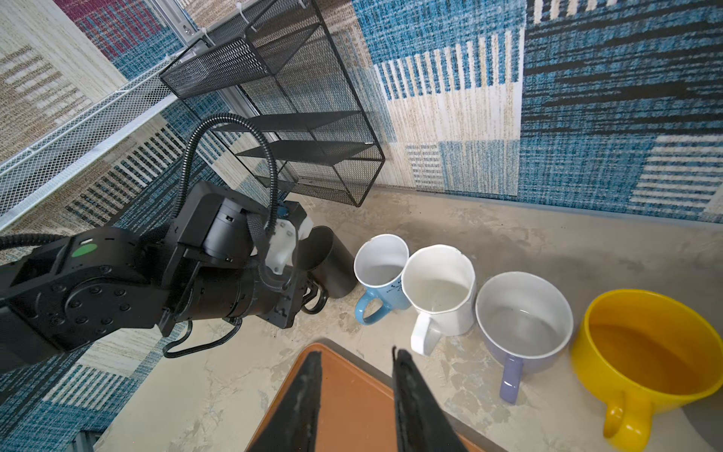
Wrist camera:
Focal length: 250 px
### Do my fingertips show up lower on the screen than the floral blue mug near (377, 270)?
yes

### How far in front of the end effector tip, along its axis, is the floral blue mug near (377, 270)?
270 mm

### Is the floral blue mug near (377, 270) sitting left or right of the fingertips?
right

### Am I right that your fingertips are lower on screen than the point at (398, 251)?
yes

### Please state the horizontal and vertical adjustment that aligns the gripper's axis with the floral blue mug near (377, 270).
right 36 mm / down 159 mm

